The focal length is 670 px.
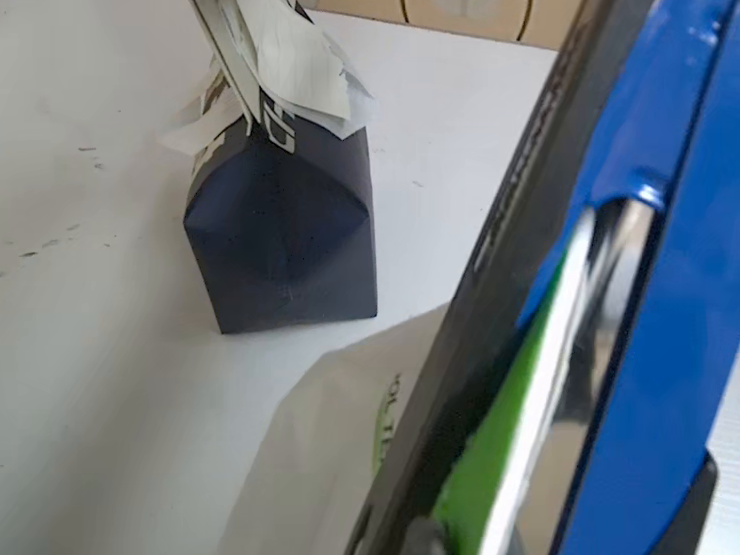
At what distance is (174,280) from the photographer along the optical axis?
48.2 centimetres

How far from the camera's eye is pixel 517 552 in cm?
8.8

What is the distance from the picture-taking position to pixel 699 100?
8.7 centimetres

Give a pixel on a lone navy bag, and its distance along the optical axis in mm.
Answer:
(281, 220), 367 mm

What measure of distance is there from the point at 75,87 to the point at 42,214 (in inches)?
5.52

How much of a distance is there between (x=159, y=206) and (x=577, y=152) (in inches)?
18.62

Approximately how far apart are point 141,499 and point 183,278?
13.9 cm

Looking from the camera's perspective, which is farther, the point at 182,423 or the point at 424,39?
the point at 424,39

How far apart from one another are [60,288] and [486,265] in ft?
1.46

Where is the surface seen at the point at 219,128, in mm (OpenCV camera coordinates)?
(-76, -74, 354)

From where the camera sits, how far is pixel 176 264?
48.9 cm

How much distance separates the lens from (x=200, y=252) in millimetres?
385

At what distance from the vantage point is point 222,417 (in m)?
0.42

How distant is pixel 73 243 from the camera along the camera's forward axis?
505 mm

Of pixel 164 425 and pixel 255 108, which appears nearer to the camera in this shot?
pixel 255 108

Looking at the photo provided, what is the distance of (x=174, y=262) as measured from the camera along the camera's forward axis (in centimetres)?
49.1

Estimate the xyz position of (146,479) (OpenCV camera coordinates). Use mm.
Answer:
(-117, 99, 405)

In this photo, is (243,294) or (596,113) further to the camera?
(243,294)
